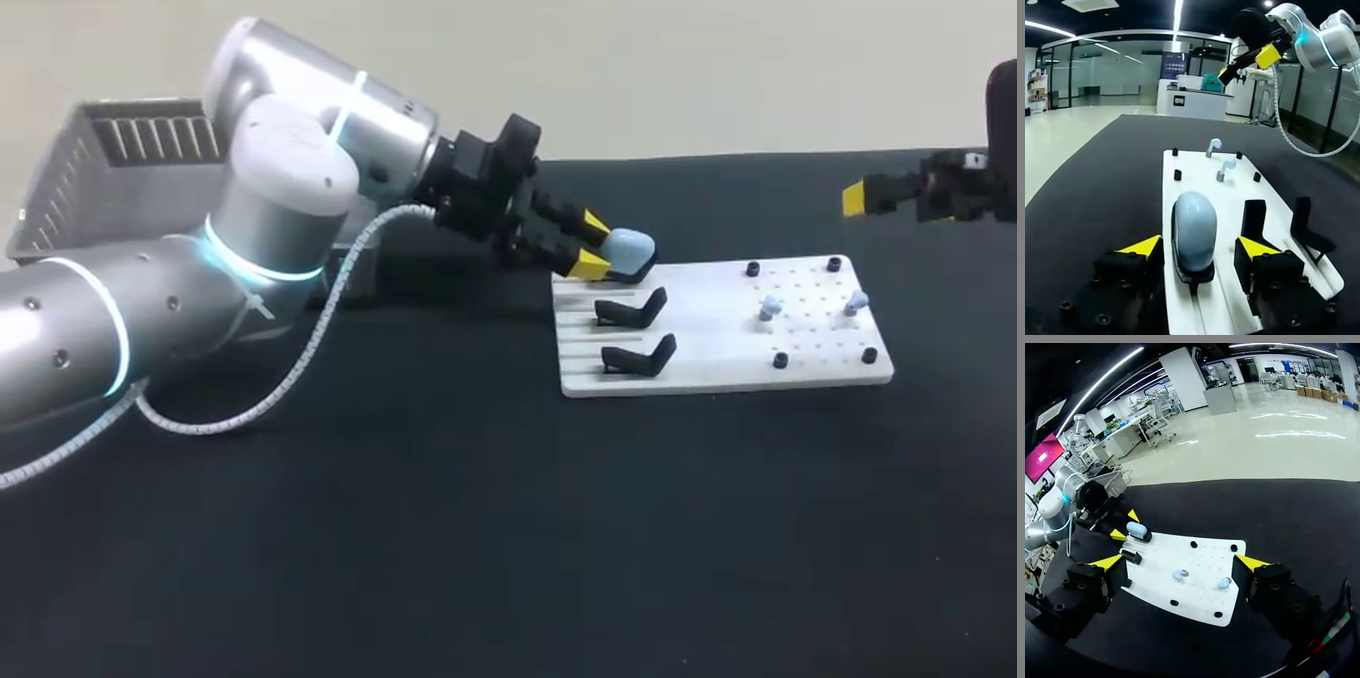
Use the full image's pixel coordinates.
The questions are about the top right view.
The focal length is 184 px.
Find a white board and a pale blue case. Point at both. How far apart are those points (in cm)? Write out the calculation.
White board: at (1211, 320), depth: about 9.0 cm
Pale blue case: at (1193, 233), depth: about 9.7 cm
Offset across the image: about 6.4 cm
Depth offset = 9.7 - 9.0 = 0.7 cm
Straight-line distance = sqrt(offset across the image^2 + depth offset^2) = sqrt(6.4^2 + 0.7^2) = 6.4 cm
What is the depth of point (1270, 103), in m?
3.17
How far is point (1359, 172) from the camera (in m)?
1.95
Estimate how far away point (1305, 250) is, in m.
0.15
